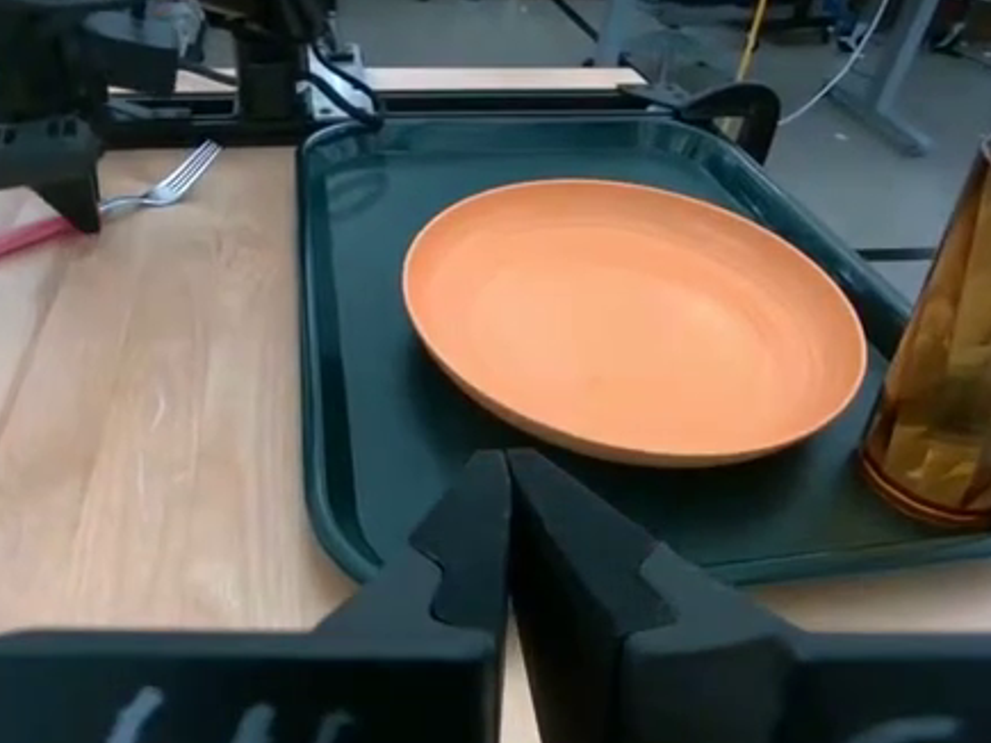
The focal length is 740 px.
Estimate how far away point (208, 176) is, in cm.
54.4
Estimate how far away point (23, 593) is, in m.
0.277
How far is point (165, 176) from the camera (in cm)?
54.0
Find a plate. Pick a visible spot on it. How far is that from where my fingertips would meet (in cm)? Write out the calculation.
Where the fingertips would meet: pixel (502, 480), depth ≈ 10.9 cm
Plate: pixel (625, 317), depth ≈ 43.1 cm
Ahead = object depth - fingertip depth = 43.1 - 10.9 = 32.2 cm
Right of the fingertips ≈ 10.3 cm
Down from the fingertips ≈ -3.9 cm
Straight-line distance = sqrt(ahead^2 + right^2 + down^2) = sqrt(32.2^2 + 10.3^2 + (-3.9)^2) = 34.0 cm
